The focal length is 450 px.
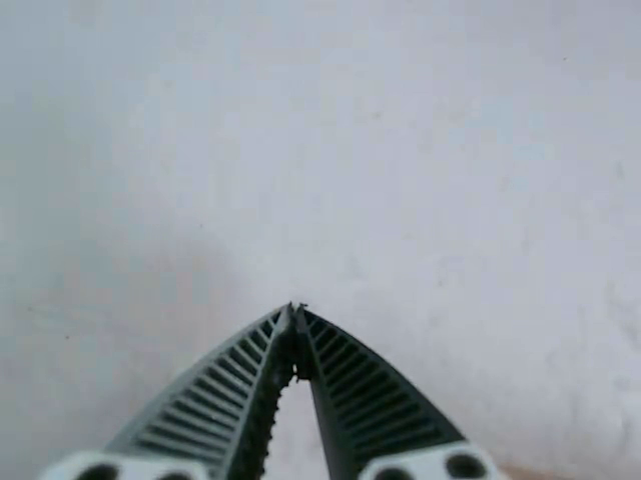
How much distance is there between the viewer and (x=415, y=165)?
0.207 metres

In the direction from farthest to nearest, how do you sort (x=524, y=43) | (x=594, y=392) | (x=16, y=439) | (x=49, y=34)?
(x=524, y=43) → (x=49, y=34) → (x=594, y=392) → (x=16, y=439)

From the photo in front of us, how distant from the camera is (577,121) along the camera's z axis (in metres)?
0.223

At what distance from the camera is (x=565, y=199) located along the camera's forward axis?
0.208m

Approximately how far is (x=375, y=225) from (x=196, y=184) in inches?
3.10

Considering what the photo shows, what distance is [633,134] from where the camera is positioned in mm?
224

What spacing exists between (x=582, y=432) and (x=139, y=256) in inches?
7.31

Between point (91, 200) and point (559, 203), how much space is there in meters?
0.204

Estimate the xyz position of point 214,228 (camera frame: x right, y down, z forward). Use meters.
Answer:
(-0.044, -0.005, 0.188)

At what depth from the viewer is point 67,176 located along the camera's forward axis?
0.190m

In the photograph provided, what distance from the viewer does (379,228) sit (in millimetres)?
195

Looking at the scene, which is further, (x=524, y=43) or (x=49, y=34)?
(x=524, y=43)

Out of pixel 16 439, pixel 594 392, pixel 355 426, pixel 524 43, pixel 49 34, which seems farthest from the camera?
pixel 524 43

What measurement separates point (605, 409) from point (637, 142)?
5.15 inches

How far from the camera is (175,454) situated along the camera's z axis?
0.254 ft

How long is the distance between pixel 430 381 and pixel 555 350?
5.4cm

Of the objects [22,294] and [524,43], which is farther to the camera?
[524,43]

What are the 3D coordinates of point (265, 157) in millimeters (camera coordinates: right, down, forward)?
(-24, -37, 201)

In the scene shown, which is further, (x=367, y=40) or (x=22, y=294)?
(x=367, y=40)

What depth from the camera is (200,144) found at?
0.659ft

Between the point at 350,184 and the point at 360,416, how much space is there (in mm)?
128

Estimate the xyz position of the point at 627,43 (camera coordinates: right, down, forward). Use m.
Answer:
(0.167, -0.107, 0.244)

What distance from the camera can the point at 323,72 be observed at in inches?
8.65
